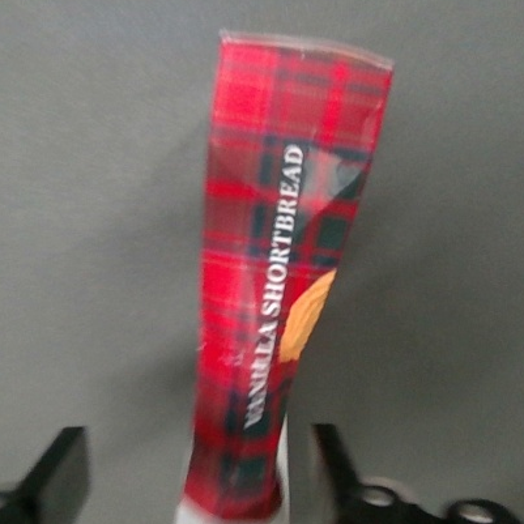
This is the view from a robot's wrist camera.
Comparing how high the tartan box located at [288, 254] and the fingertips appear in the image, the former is higher.
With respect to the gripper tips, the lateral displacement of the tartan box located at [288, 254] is 2.6 centimetres right.
